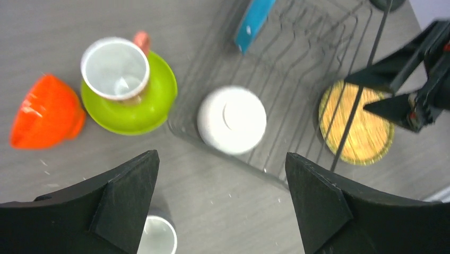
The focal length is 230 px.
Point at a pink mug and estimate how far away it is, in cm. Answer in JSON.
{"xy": [116, 68], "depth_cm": 33.0}
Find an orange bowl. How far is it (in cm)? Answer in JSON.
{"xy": [47, 111], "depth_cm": 28.0}
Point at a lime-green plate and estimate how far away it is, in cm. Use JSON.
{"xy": [154, 103], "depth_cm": 39.9}
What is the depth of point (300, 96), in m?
0.469
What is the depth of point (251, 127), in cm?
34.9
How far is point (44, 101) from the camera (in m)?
0.343
